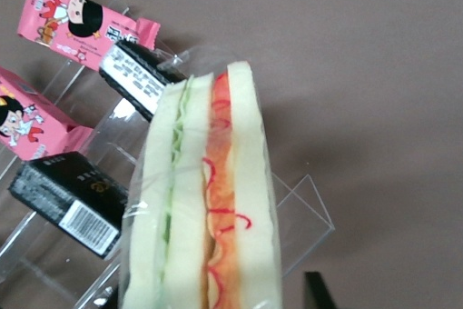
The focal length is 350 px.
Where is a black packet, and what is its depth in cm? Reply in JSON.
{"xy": [64, 187], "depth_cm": 21.0}
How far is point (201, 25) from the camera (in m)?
0.328
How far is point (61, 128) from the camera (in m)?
0.285
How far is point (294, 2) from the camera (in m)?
0.317
